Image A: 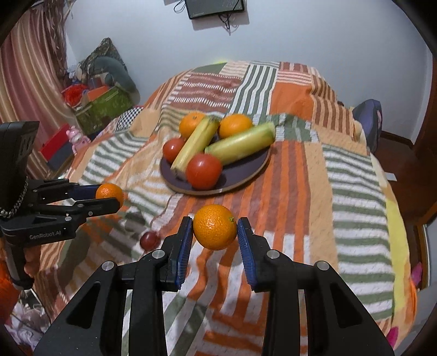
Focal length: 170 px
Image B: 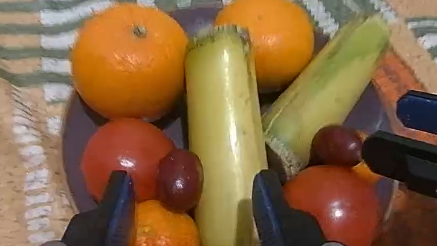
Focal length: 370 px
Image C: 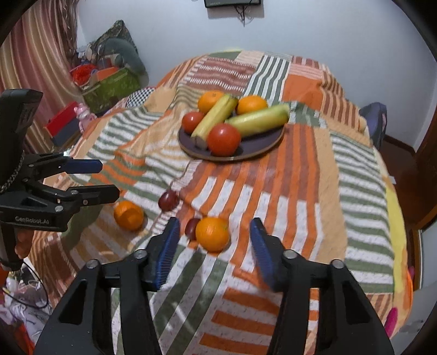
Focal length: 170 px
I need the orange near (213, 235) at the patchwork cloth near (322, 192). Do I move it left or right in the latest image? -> right
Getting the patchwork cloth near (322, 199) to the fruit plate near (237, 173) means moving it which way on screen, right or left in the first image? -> left
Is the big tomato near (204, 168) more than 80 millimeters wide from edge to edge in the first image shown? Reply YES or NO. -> NO
